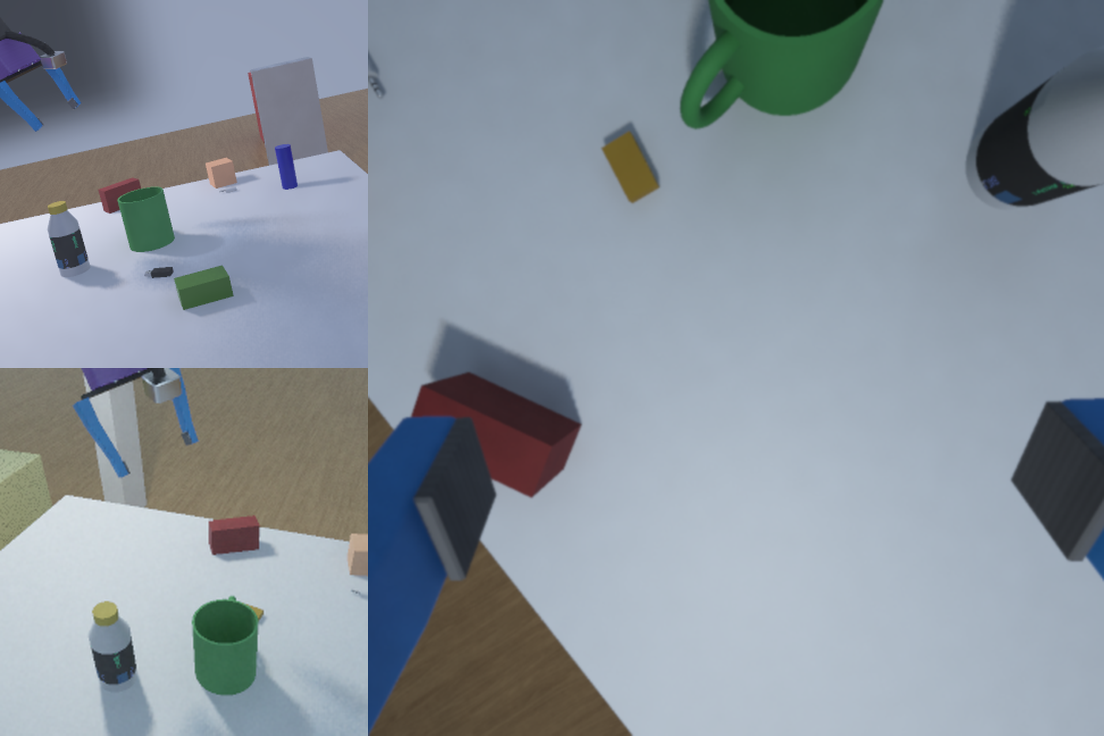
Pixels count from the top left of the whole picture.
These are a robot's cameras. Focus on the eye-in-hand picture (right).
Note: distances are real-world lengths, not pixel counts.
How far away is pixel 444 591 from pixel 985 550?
1.079 m

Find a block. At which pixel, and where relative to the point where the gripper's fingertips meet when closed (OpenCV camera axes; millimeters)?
[630, 166], offset (-65, -131, 214)

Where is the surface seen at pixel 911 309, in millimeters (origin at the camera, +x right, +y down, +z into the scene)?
(101, -35, 319)

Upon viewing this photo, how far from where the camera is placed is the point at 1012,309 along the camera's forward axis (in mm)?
316

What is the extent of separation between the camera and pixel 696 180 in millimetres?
314

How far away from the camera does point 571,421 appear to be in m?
0.336

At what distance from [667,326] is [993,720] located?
327 millimetres

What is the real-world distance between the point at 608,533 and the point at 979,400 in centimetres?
24.7

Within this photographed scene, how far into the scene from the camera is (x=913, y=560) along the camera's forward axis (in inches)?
13.43

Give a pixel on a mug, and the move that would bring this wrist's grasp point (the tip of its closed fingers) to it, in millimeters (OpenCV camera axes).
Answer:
[778, 60], offset (15, -148, 143)

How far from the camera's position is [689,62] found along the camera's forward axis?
0.304 m

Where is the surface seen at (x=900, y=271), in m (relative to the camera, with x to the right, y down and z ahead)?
(0.094, -0.056, 0.316)

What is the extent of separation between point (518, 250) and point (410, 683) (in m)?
1.188

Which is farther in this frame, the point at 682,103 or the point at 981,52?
the point at 981,52

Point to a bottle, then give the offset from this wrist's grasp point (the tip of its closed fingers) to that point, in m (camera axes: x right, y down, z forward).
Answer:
[1082,125], offset (0.127, -0.106, 0.122)

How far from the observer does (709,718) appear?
0.365m

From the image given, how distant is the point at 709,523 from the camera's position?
1.131ft

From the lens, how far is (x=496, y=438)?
0.954 ft
